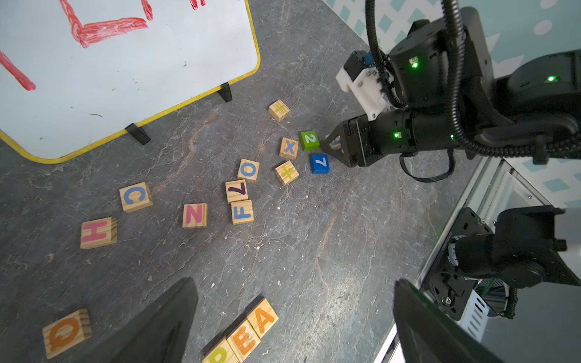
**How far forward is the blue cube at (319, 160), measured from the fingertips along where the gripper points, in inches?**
10.8 inches

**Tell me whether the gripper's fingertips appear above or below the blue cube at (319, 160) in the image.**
below

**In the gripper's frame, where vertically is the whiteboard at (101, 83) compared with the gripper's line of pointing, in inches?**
2.7 inches up

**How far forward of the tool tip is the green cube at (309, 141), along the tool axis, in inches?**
11.7 inches

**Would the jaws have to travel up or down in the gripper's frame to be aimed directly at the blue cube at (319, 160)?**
down

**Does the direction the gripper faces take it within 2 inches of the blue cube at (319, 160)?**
nope

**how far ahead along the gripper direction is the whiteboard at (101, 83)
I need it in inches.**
8.5 inches

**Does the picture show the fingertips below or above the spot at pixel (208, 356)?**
above

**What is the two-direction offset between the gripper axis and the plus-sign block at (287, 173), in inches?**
0.3 inches left; 2.4 inches down

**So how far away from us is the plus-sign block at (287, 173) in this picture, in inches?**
13.4 inches

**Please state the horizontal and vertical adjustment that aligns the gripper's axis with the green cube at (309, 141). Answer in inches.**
1.2 inches right; 1.1 inches down

